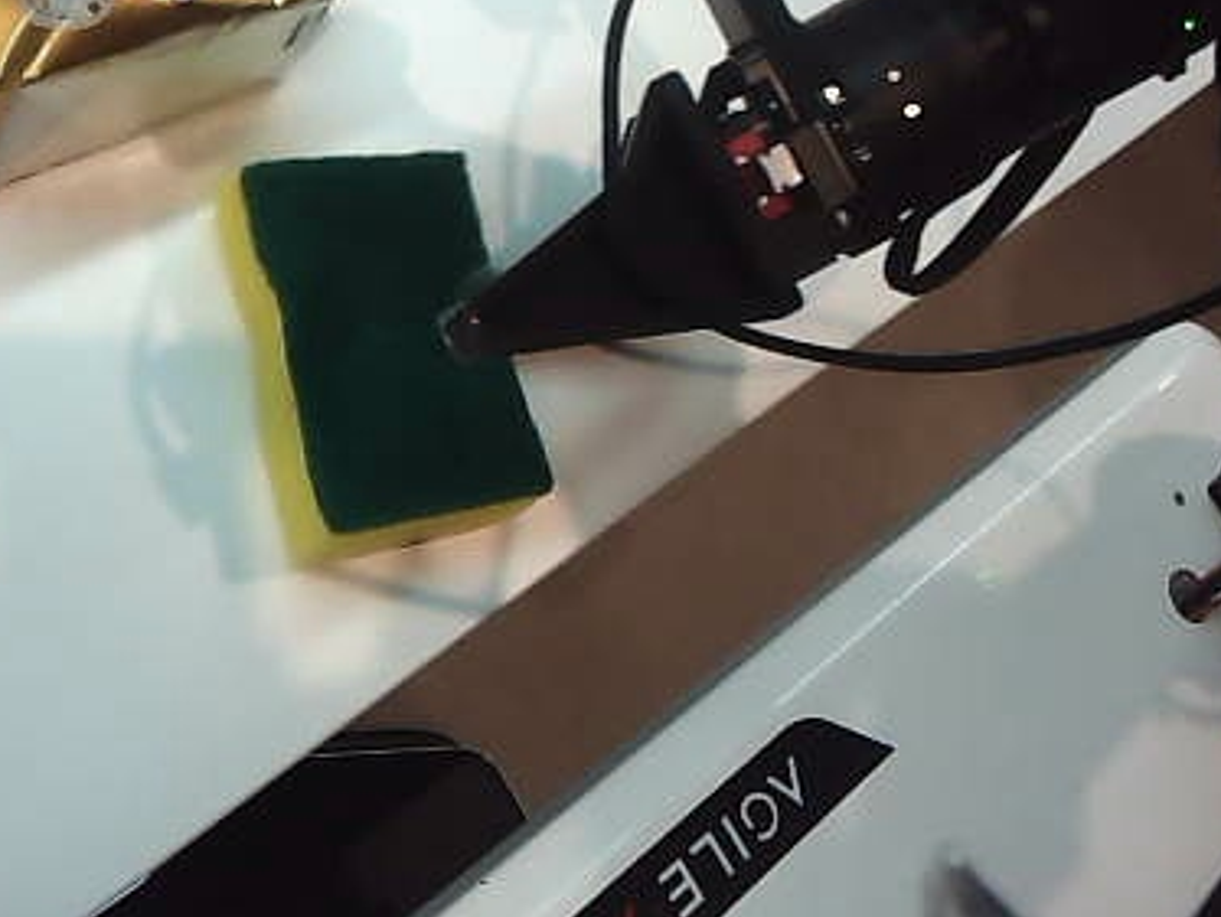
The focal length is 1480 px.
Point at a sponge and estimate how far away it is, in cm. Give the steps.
Pixel: (396, 445)
Endpoints: (334, 156), (425, 537)
Span in the image = √((425 − 334)² + (537 − 156)²) = 392 px
True span ≈ 10.7 cm
Depth = focal length × true span ÷ span in the image = 1480 × 10.7 ÷ 392 = 40.4 cm
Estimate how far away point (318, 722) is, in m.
0.381
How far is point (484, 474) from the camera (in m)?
0.396
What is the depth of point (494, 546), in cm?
42.2
